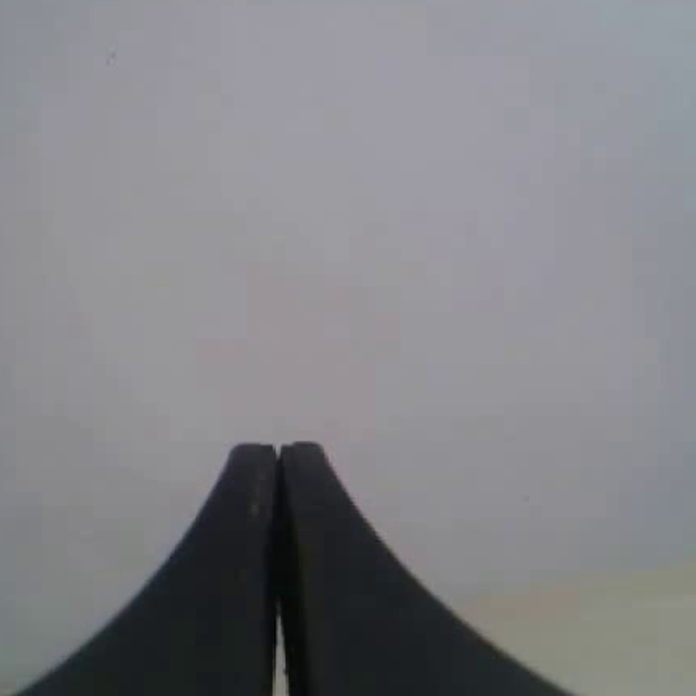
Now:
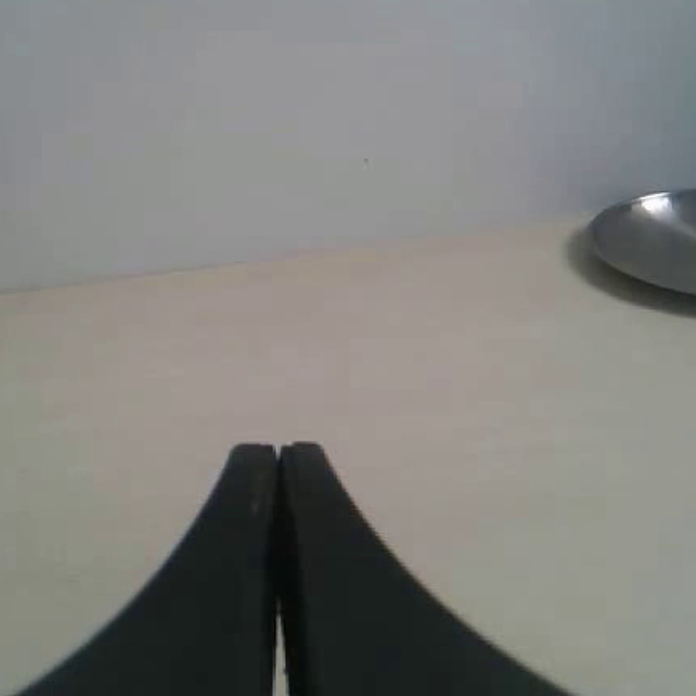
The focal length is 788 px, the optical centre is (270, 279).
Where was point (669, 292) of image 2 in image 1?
out of view
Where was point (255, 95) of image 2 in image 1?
[411, 458]
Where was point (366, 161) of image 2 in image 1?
[530, 510]
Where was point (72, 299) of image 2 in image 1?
hidden
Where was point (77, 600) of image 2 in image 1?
out of view
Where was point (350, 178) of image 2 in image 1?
[516, 528]
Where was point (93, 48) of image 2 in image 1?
[261, 433]
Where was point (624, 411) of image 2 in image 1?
out of view
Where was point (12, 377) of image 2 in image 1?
out of view
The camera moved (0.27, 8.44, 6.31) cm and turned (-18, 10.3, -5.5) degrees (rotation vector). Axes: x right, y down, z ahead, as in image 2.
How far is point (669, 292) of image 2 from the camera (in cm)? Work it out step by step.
Match in image 1: out of view, so can't triangulate
Depth ≈ 55.9 cm
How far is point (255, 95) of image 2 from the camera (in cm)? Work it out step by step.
Match in image 1: (411, 458)
Lens distortion: small
Without the rotation = (411, 458) rotated by (18, -10.3, 5.5) degrees = (260, 212)
Shift in y = 212 - 95 = 117 px
Pixels from centre = 212 - 279 = -67 px
Depth = (focal length * move down - pixels from centre * move ahead) / shift = (788 * 8.44 - (-67) * 6.31) / 117 = (6650.72 - (-422.77)) / 117 = 7073.49 / 117 = 60.5 cm
